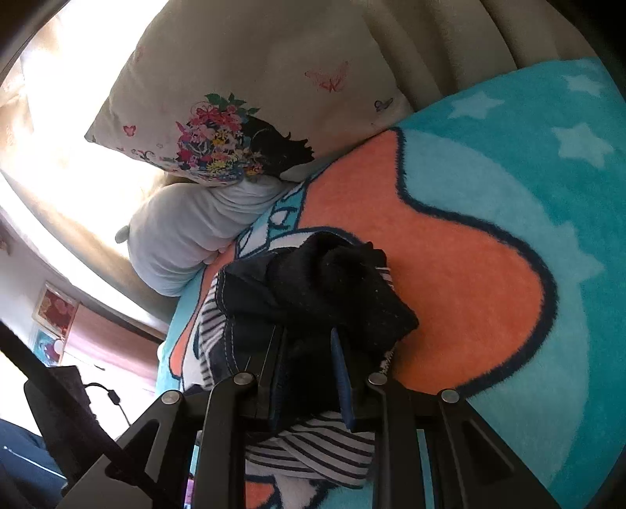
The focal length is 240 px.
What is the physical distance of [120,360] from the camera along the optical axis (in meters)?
1.240

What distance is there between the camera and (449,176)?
147mm

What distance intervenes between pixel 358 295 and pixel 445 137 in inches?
6.45

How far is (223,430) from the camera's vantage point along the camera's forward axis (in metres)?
0.053

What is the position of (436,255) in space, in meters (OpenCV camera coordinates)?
(0.078, -0.008, 0.133)

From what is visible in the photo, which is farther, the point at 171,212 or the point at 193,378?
the point at 171,212

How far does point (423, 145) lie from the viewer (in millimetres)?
178

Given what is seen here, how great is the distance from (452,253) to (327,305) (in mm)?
81

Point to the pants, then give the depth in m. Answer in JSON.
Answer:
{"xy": [313, 298], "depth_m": 0.119}

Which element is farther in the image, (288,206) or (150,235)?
(150,235)

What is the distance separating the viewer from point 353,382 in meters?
0.078

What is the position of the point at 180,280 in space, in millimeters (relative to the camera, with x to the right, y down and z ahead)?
(-285, 26, 478)

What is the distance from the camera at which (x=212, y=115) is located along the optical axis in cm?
18.7

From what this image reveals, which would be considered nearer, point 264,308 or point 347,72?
point 264,308

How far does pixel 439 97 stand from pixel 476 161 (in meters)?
0.148

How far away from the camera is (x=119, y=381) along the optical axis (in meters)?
1.148

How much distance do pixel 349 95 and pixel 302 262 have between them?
186 mm

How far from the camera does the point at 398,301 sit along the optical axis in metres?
0.112
